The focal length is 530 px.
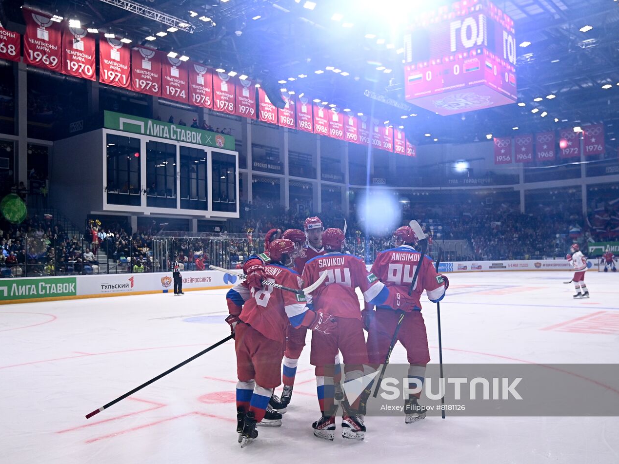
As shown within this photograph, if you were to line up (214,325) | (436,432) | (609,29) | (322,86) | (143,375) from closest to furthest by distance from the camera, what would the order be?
(436,432) → (143,375) → (214,325) → (609,29) → (322,86)

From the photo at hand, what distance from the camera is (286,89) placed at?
942 inches

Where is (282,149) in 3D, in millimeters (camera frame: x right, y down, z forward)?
(-1790, -5499, 35535)

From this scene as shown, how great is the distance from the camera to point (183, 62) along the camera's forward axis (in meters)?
18.9

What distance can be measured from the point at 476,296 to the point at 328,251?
12.9 metres

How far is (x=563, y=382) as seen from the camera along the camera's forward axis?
5290 mm

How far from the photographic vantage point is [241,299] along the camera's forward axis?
4053 mm

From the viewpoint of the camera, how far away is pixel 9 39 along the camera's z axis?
14434 mm

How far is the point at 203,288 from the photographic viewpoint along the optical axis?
66.0 ft

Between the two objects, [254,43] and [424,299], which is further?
[254,43]

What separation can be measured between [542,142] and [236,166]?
636 inches

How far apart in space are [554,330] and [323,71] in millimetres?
17178

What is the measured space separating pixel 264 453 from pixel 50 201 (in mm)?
25201

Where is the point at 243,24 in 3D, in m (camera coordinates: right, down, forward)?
(-2.34, -7.32, 18.77)

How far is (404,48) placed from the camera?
15312 mm

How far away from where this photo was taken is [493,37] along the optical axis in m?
14.3

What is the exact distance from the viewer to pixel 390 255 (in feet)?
15.0

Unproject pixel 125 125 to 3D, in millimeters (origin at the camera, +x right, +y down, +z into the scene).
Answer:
(-8295, -4772, 23895)

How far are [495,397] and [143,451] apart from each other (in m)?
3.08

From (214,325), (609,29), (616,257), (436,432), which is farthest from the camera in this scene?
(616,257)

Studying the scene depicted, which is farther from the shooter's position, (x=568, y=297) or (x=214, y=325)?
(x=568, y=297)

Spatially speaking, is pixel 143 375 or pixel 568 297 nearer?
pixel 143 375

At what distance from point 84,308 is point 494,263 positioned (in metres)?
25.7
